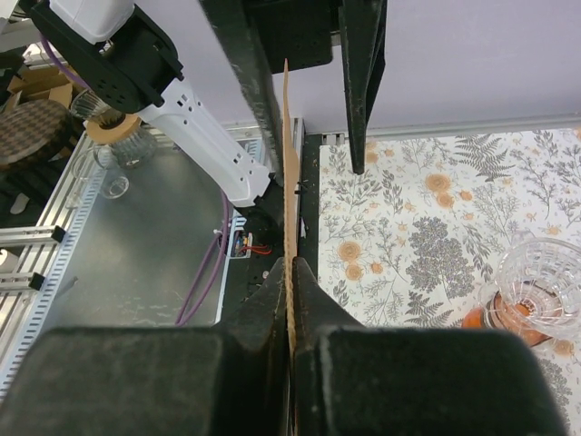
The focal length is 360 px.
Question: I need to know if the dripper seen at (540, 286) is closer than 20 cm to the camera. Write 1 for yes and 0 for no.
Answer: 0

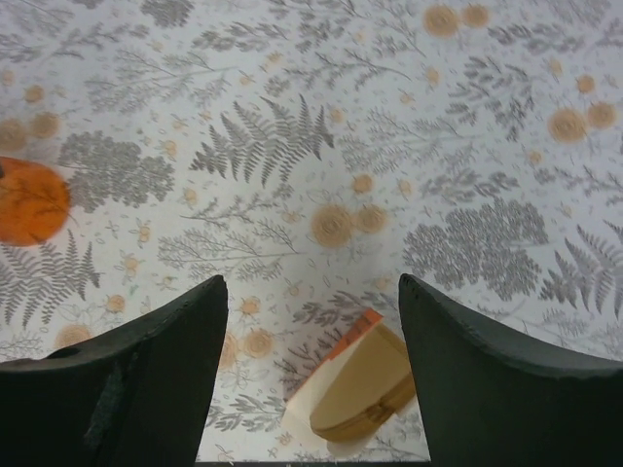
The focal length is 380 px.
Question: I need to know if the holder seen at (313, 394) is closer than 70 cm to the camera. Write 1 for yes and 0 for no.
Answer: 1

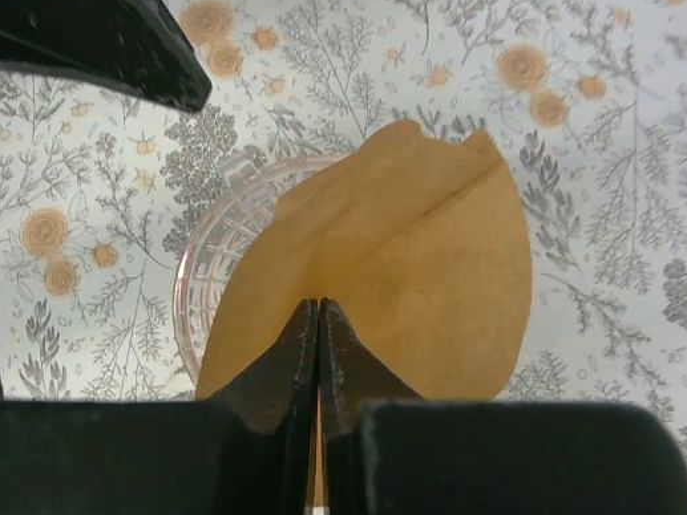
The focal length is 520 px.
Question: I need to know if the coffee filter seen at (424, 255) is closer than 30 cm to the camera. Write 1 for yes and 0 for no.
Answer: 1

